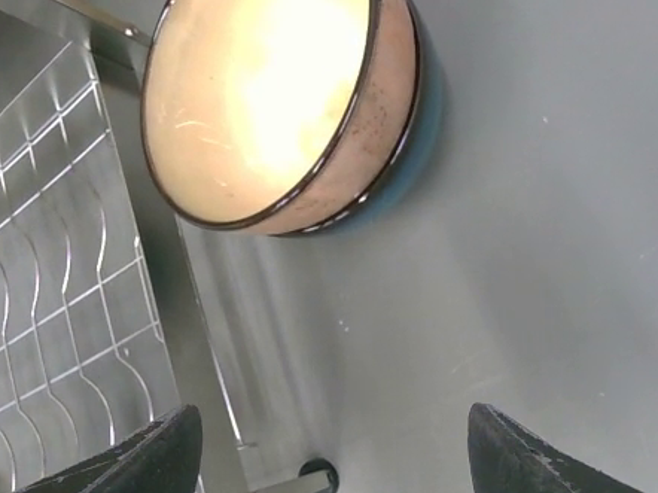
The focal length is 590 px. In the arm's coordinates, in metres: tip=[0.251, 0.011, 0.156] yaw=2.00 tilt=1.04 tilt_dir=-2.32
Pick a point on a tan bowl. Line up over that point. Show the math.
Tan bowl: at (274, 122)
Spot straight below the gripper: (505, 393)
Offset right in the image ~ -0.093 m
Offset up in the image ~ 0.127 m
Image right, in the arm's axes = (cos(yaw), sin(yaw)) = (cos(2.00), sin(2.00)) = (-0.416, 0.909)
Image up, in the arm's axes = (-sin(yaw), cos(yaw)) = (-0.909, -0.416)
Move = offset right * image right + offset up * image up = -0.093 * (-0.416, 0.909) + 0.127 * (-0.909, -0.416) = (-0.077, -0.137) m
Target = tip + move = (0.251, 0.011) + (-0.077, -0.137) = (0.174, -0.126) m
Length of the move = sqrt((-0.077)**2 + (-0.137)**2) = 0.157 m
Lined up already (within 0.02 m)? 0.157 >= 0.02, so no
